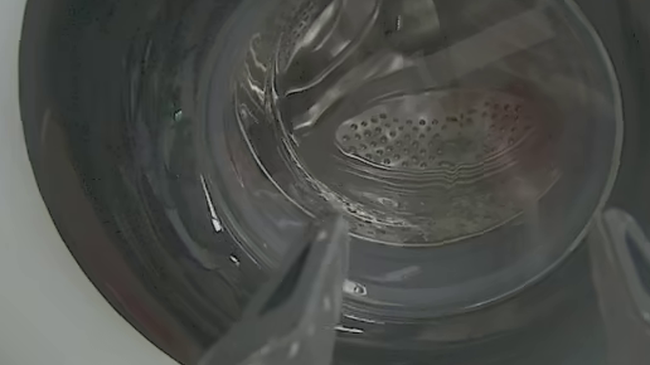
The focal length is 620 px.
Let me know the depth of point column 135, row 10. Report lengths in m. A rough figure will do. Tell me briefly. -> About 0.41m from the camera.
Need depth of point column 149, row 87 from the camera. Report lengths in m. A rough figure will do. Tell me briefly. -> Depth: 0.44m.
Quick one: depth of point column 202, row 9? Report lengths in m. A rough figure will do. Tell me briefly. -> That's 0.42m.
